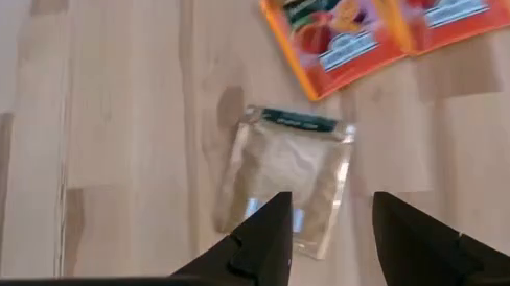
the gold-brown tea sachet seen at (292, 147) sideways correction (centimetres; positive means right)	-1.9
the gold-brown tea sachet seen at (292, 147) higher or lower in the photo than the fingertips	higher
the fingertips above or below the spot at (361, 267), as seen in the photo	above
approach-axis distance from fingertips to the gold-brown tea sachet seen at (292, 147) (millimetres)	86
